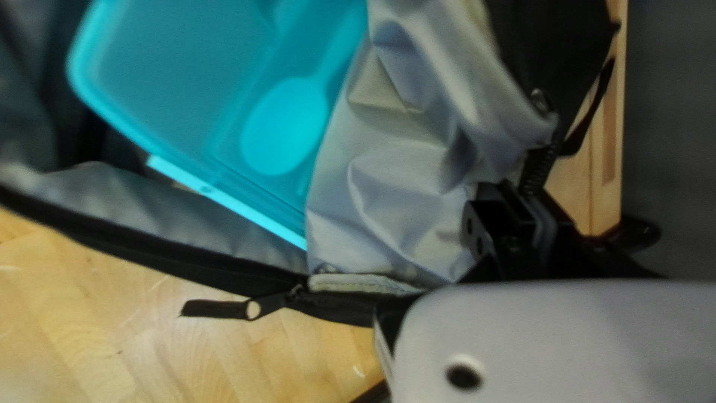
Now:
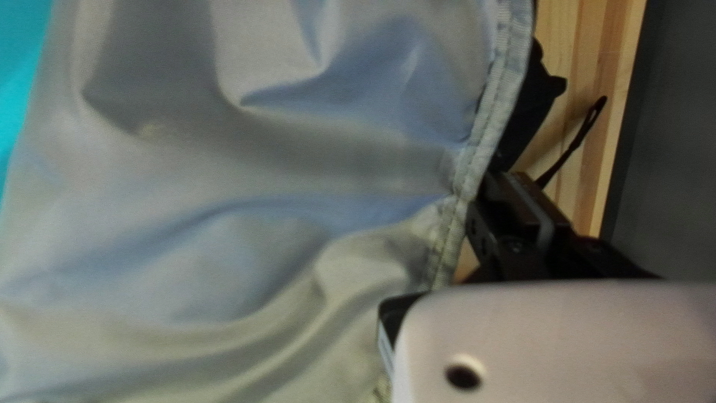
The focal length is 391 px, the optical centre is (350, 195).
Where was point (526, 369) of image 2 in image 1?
on the gripper
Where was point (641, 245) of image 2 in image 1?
[645, 197]
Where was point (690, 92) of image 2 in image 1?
[659, 63]
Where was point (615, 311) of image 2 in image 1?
on the gripper
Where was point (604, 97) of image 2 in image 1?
[613, 61]
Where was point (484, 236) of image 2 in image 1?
on the gripper
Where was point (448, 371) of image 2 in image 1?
on the gripper
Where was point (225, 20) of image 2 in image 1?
out of view
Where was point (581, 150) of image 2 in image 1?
[603, 104]
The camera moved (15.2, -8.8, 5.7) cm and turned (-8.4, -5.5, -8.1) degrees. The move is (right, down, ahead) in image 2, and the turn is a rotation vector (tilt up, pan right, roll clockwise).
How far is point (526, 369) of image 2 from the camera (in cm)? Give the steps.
Same point in image 1: it moves with the camera, so can't triangulate
Estimated depth ≈ 6.8 cm
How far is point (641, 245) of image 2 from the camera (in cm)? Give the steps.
Same point in image 1: (645, 197)
Lens distortion: small
Without the rotation = (645, 197) rotated by (8.4, 5.5, 8.1) degrees = (710, 185)
Shift in x = 710 - 641 = 69 px
Pixels from centre = 710 - 350 = 360 px
Depth = (focal length * move right - pixels from centre * move ahead) / shift = (391 * 15.2 - 360 * 5.7) / 69 = (5943.2 - 2052) / 69 = 3891.2 / 69 = 56.4 cm
